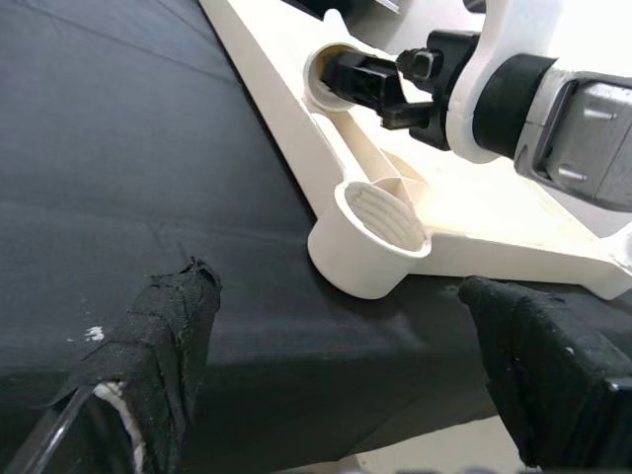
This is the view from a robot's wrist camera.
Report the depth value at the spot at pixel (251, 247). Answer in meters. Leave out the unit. 0.233
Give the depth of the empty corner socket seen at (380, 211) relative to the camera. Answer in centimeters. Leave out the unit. 24.5
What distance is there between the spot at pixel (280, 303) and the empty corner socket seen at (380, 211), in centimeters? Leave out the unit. 8.4
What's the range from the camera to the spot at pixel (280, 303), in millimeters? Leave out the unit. 211
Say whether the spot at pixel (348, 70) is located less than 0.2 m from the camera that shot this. no
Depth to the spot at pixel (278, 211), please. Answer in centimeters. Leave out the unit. 27.1
